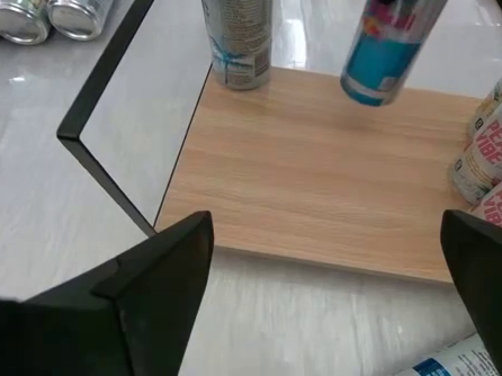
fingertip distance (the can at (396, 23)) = 8 inches.
